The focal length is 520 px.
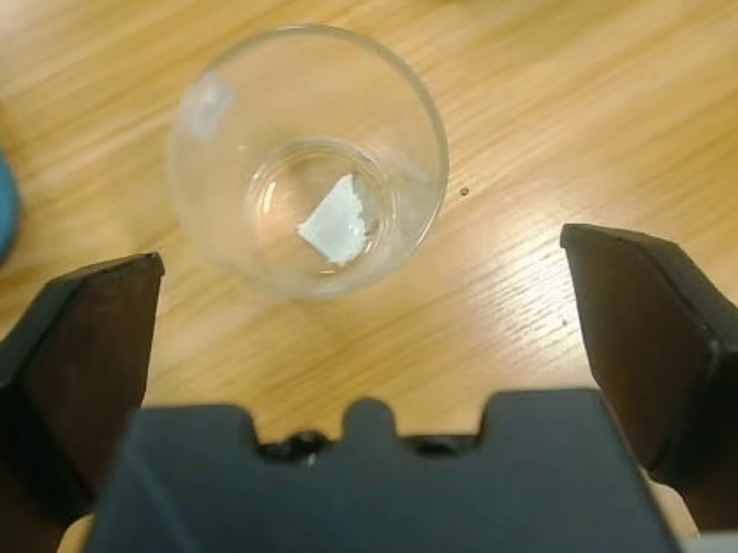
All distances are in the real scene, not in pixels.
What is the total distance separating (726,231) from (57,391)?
0.251 metres

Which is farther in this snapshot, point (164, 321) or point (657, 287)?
point (164, 321)

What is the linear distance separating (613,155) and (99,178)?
0.706 ft

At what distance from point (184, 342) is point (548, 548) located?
18.8 centimetres

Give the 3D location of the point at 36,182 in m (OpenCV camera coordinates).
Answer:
(-0.136, -0.038, 0.212)

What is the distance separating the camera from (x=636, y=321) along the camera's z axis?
91 mm

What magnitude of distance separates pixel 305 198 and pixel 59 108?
0.354ft

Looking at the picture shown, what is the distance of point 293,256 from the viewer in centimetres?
21.5

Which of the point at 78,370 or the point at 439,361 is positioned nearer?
the point at 78,370

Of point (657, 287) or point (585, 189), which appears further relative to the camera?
point (585, 189)

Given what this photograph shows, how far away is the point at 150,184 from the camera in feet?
0.705

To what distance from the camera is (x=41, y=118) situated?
21.5 cm

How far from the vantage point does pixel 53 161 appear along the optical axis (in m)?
0.213

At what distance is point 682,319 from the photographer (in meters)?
0.079

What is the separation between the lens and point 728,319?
0.077 m

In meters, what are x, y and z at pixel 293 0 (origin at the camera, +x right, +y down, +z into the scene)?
(-0.032, -0.117, 0.225)

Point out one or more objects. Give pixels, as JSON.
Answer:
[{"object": "small clear glass tumbler", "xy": [309, 161]}]

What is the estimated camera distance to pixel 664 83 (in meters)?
0.230
